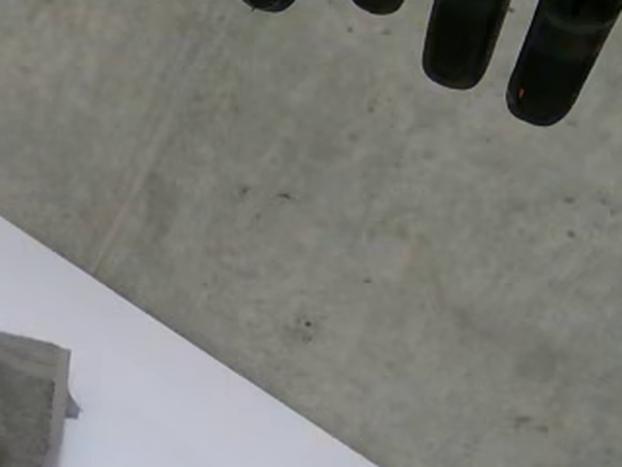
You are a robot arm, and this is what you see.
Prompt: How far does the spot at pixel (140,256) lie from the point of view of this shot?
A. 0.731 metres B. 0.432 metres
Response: A

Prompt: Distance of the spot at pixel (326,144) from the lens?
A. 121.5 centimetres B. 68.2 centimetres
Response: B

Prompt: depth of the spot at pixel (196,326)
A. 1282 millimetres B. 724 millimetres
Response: B

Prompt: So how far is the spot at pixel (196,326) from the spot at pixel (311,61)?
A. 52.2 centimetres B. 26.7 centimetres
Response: B

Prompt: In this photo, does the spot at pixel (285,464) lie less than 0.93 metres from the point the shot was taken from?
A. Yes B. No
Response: A

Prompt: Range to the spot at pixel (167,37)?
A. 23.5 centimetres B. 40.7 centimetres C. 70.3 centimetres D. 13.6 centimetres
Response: C

